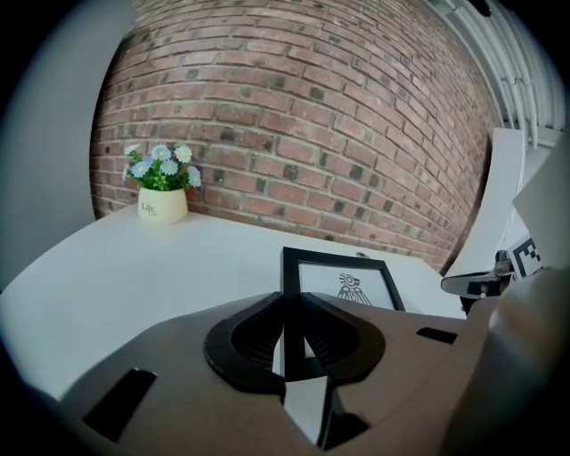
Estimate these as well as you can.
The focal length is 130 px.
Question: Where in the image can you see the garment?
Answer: No garment in view, so I can't say.

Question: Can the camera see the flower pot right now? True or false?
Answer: True

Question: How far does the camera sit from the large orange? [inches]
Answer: I don't see any large orange in this image.

